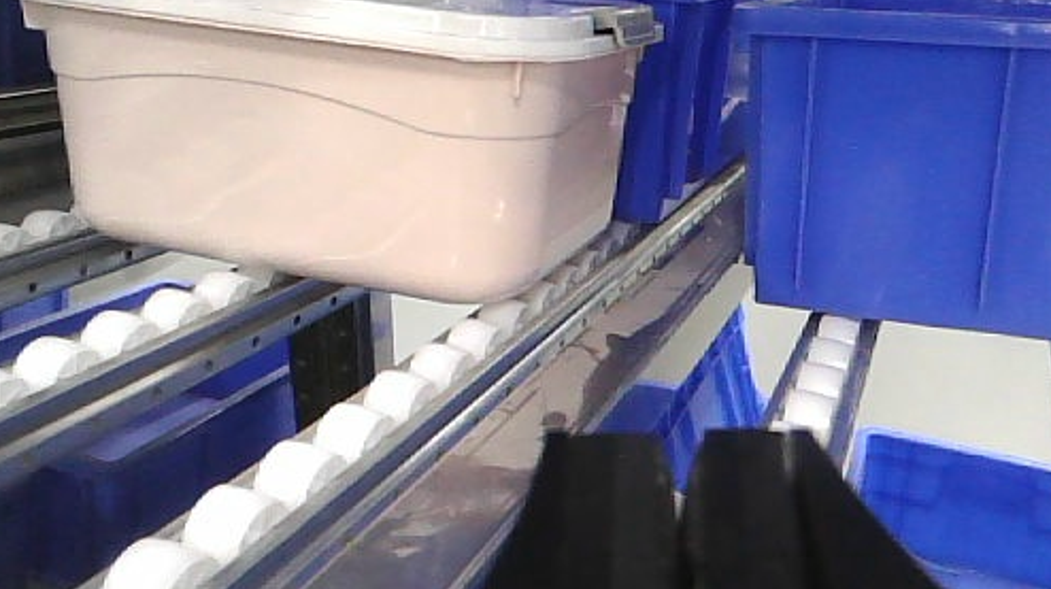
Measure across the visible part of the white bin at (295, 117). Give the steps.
Physical span ≈ 29.2 cm
Opposite edges: (59, 85), (620, 163)
Apparent span = √((620 - 59)² + (163 - 85)²) = 566 px
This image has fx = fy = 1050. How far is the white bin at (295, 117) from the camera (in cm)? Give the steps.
Distance = focal length × physical span / apparent span = 1050 × 29.2 / 566 = 54.2 cm
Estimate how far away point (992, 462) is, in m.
1.318
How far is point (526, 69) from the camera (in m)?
0.484
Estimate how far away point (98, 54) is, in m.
0.529
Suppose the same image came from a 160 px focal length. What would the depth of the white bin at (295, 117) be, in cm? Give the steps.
Distance = focal length × physical span / apparent span = 160 × 29.2 / 566 = 8.3 cm
